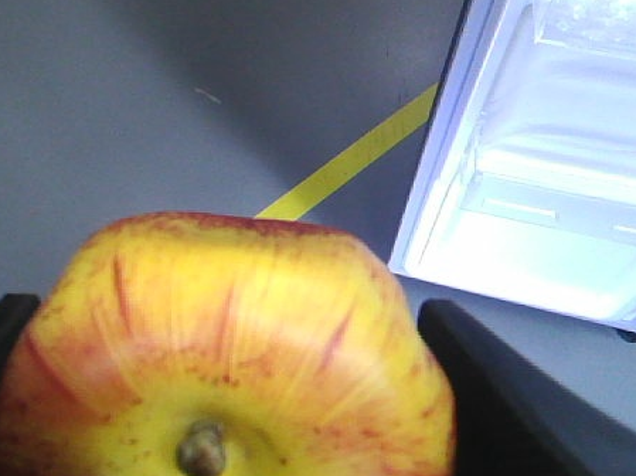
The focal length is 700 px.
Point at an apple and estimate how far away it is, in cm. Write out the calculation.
Location: (220, 376)
Edge pixels: (3, 374), (444, 374)
Apparent span = 444 - 3 = 441 px
Actual span: about 6.2 cm
Distance from the camera = focal length * actual span / apparent span = 700 * 6.2 / 441 = 9.8 cm
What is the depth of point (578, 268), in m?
0.969
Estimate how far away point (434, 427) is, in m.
0.096
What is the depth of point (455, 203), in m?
0.886
